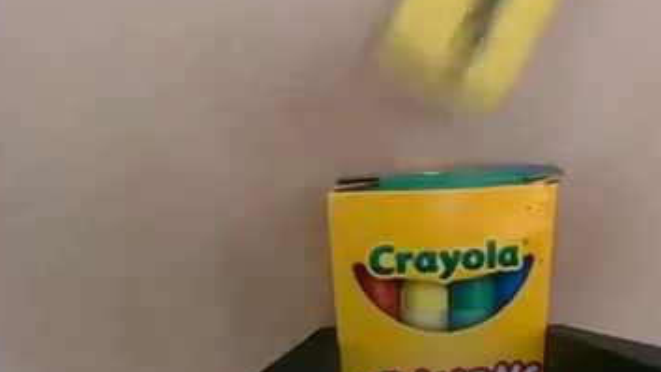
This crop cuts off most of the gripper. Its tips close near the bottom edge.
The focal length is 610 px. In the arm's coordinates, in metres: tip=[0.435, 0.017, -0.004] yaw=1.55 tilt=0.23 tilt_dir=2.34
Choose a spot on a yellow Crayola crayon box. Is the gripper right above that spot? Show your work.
Yellow Crayola crayon box: at (439, 292)
Spot straight below the gripper: (452, 355)
Error right in the picture ~ -0.005 m
Error up in the picture ~ 0.014 m
Picture right, in the arm's axes = (cos(yaw), sin(yaw)) = (cos(1.55), sin(1.55)) = (0.021, 1.000)
Picture up, in the arm's axes = (-sin(yaw), cos(yaw)) = (-1.000, 0.021)
Move = error right * picture right + error up * picture up = -0.005 * (0.021, 1.000) + 0.014 * (-1.000, 0.021) = (-0.014, -0.005) m
Goal = tip + move = (0.435, 0.017) + (-0.014, -0.005) = (0.421, 0.012) m
Length of the move = sqrt((-0.014)**2 + (-0.005)**2) = 0.015 m
Lined up (within 0.02 m)? 0.015 < 0.02, so yes
